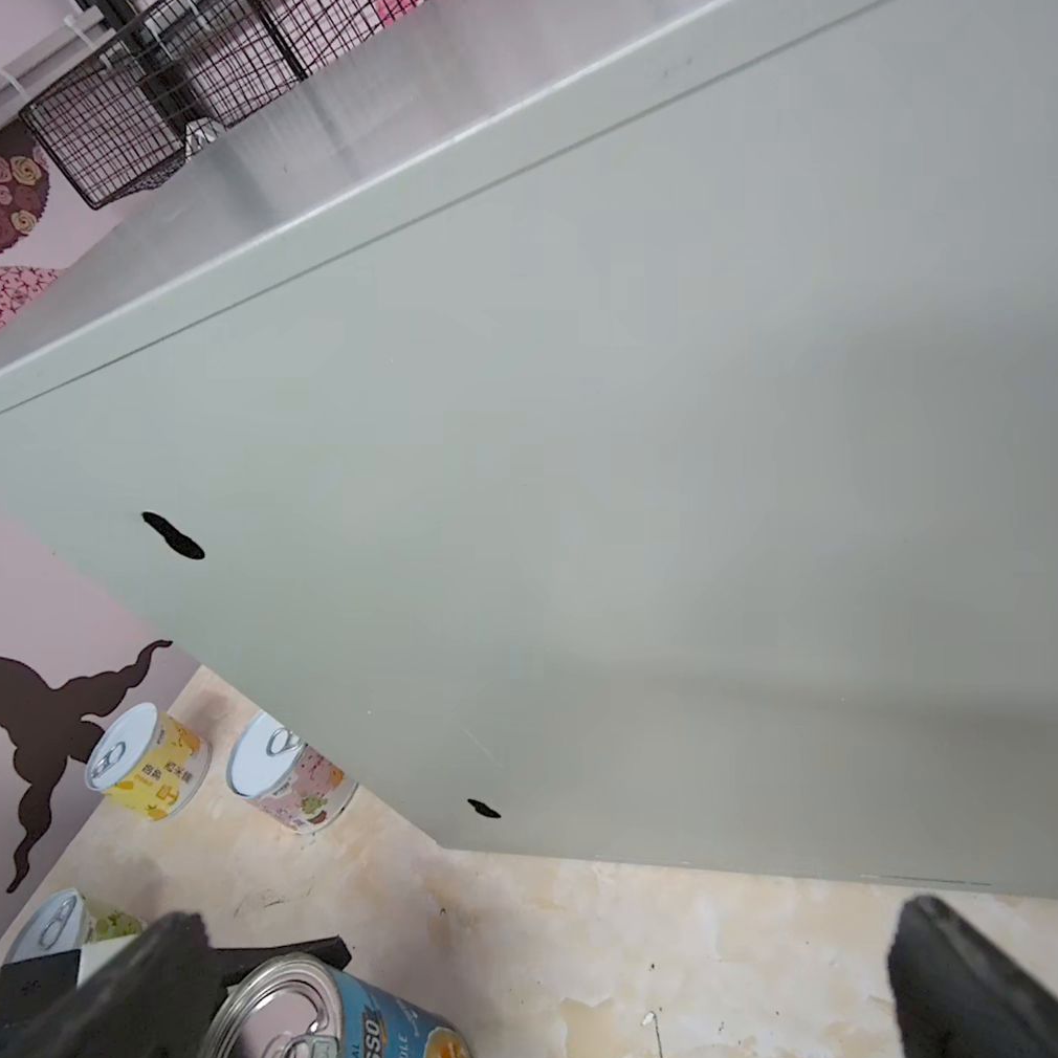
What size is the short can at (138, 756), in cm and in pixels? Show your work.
Actual size ≈ 9.3 cm
Edges: (103, 734), (194, 793)
Size in the image = sqrt((194 - 103)^2 + (793 - 734)^2) = 108 px
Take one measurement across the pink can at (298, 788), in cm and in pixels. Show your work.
Actual size ≈ 8.8 cm
Edges: (238, 743), (336, 817)
Size in the image = sqrt((336 - 238)^2 + (817 - 743)^2) = 123 px
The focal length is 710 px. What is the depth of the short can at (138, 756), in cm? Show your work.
Distance = focal length * actual size / size in the image = 710 * 9.3 / 108 = 61.1 cm
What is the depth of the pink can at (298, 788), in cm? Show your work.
Distance = focal length * actual size / size in the image = 710 * 8.8 / 123 = 50.8 cm
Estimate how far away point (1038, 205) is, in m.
0.11
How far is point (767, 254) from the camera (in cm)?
12.8
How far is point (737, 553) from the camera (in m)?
0.19
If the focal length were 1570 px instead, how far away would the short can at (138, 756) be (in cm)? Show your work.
Distance = focal length * actual size / size in the image = 1570 * 9.3 / 108 = 135.2 cm
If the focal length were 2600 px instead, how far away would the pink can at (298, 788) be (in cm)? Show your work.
Distance = focal length * actual size / size in the image = 2600 * 8.8 / 123 = 186.0 cm
